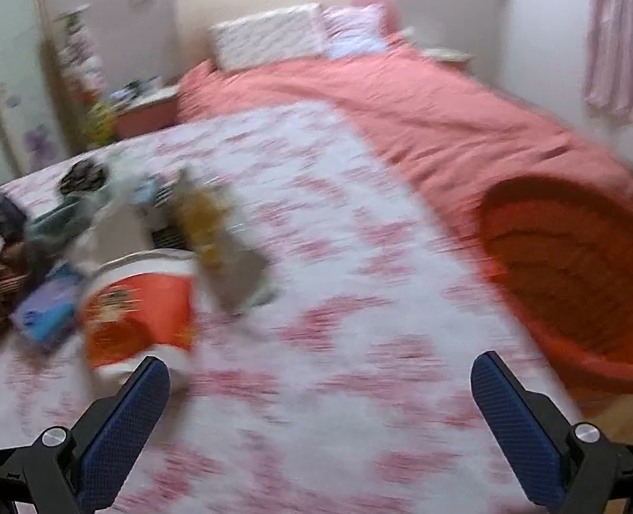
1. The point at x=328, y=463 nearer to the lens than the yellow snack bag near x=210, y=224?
Yes.
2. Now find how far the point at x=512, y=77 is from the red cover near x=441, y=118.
213.1 cm.
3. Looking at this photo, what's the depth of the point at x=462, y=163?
85.4 cm.
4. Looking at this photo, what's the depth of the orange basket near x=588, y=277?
36.9 cm.
